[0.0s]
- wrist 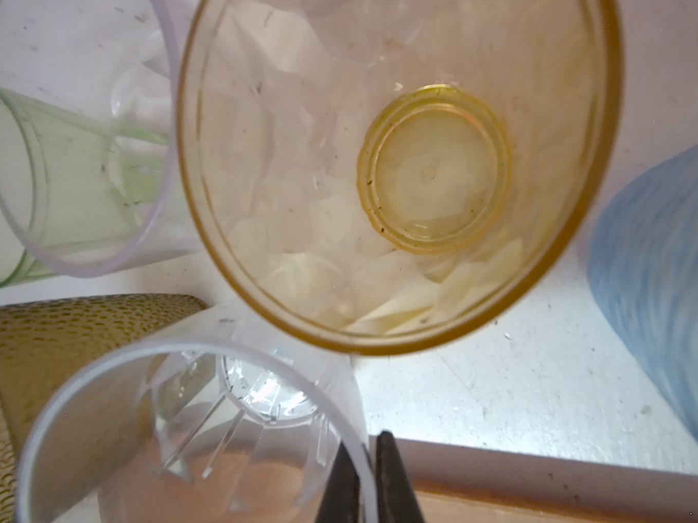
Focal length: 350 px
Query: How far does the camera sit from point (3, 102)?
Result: Around 4.4 inches.
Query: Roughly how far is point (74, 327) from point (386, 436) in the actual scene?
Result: Around 4.7 inches.
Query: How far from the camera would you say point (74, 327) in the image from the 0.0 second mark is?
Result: Around 5.2 inches.
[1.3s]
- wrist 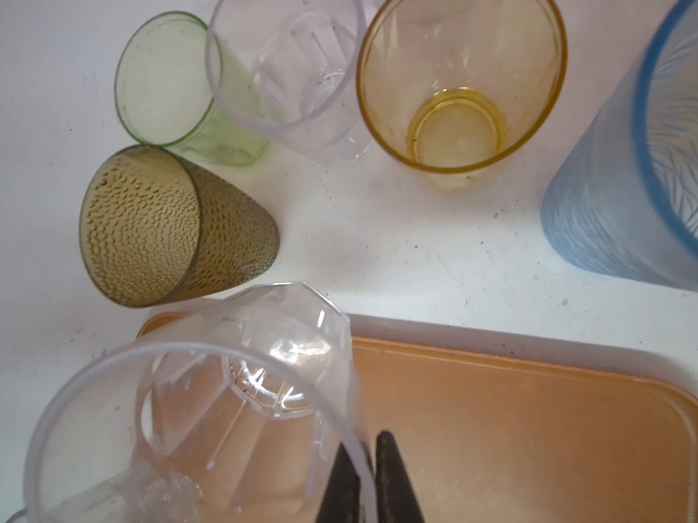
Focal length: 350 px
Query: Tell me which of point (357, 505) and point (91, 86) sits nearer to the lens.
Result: Point (357, 505).
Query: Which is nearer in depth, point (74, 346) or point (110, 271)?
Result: Point (110, 271).
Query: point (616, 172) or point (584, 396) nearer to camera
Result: Point (616, 172).
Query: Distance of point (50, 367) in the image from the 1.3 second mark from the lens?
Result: Around 12.9 inches.
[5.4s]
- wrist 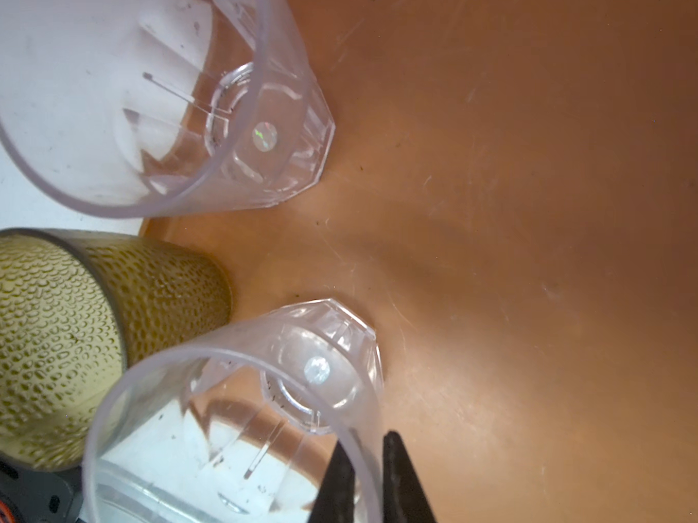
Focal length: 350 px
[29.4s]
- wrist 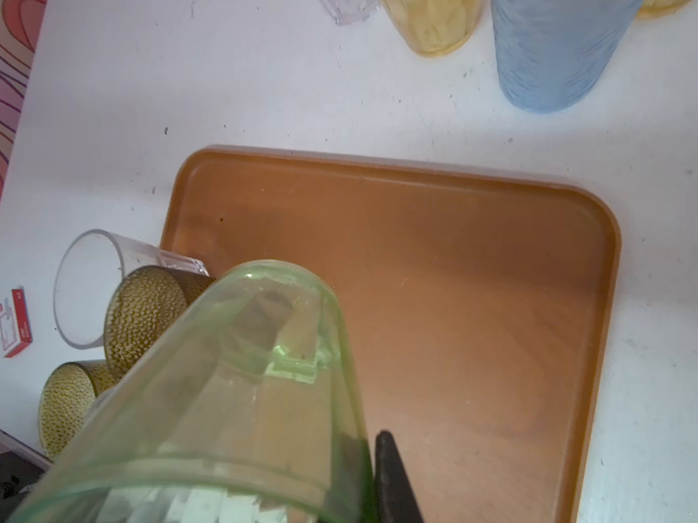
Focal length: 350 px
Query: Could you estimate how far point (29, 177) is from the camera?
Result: Around 19.1 inches.
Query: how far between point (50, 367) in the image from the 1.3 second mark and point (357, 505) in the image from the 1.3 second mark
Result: Around 14.9 inches.
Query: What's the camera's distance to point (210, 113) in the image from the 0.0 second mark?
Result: Around 3.2 inches.
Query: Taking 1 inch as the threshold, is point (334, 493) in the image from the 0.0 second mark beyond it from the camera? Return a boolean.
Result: True
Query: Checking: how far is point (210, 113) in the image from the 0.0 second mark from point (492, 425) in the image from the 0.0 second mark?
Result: Around 5.9 inches.
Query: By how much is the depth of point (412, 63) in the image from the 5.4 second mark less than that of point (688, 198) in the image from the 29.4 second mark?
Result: 1.8 inches.
